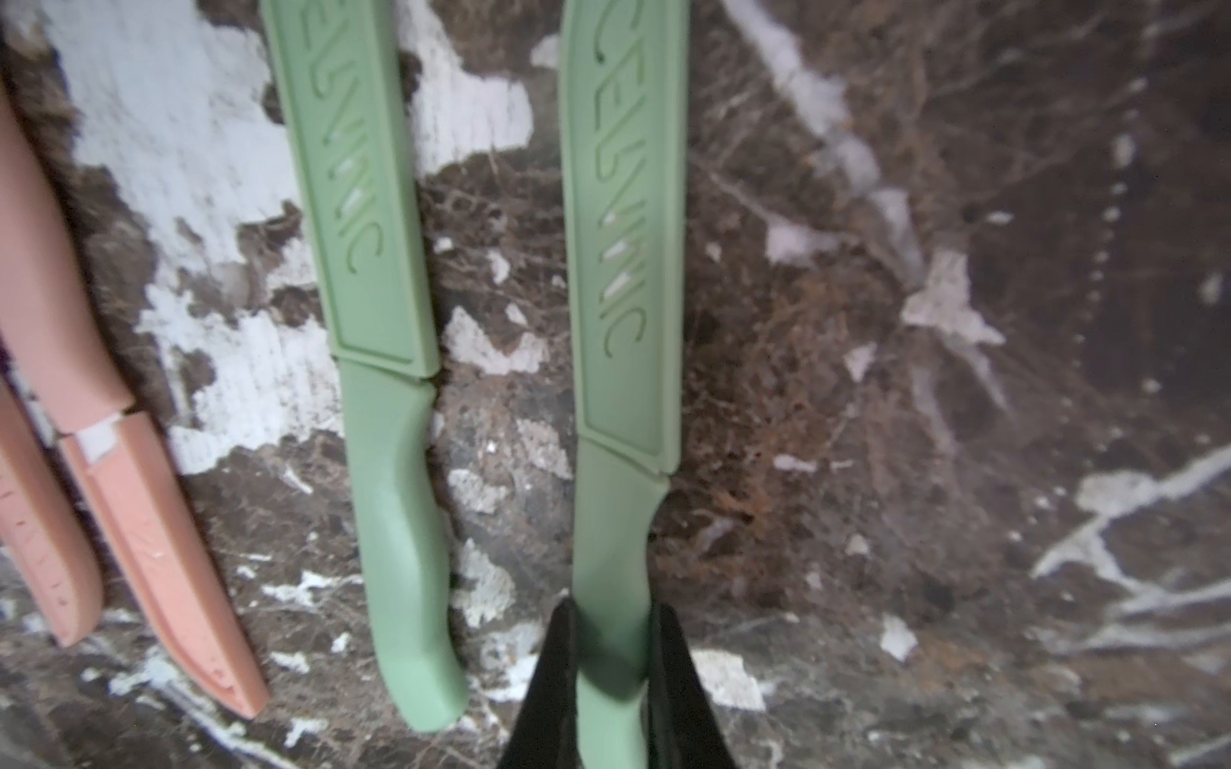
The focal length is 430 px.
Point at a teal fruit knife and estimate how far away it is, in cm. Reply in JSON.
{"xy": [626, 38], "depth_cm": 6.4}
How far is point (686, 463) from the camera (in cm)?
8.8
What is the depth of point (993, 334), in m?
0.073
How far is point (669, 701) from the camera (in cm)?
6.4
